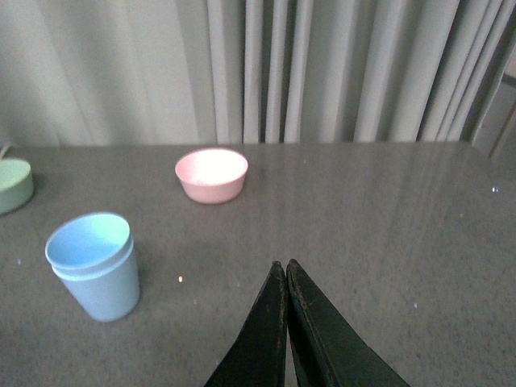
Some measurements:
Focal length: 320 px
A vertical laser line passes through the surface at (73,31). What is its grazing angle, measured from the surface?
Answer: 4°
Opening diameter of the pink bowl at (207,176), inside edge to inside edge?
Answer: 0.11 metres
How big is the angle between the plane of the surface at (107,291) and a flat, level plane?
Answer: 85°
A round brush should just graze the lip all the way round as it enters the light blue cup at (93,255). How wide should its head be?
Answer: 0.07 metres
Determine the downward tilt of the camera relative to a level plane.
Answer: 34°
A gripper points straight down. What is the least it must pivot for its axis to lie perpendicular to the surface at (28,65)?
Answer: 87°
